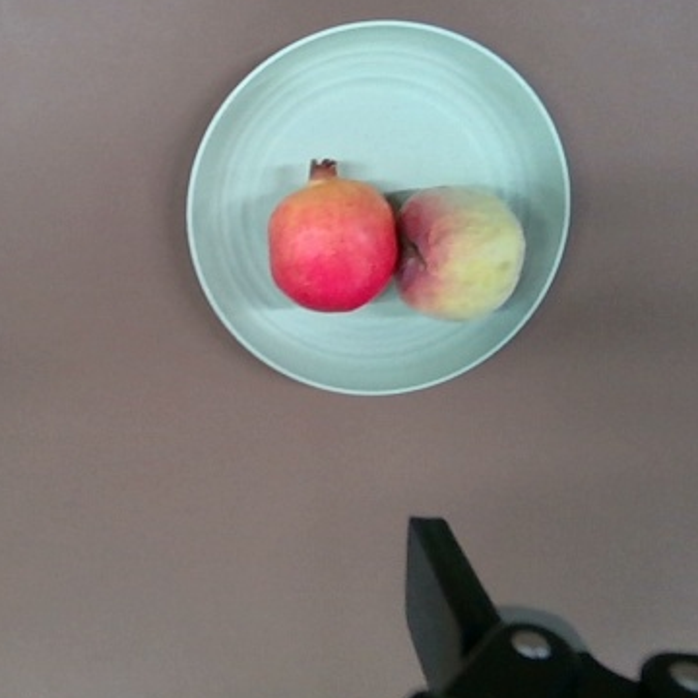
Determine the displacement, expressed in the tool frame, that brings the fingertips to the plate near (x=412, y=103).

right 4.6 inches, up 4.7 inches, forward 11.8 inches

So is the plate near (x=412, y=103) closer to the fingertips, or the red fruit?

the red fruit

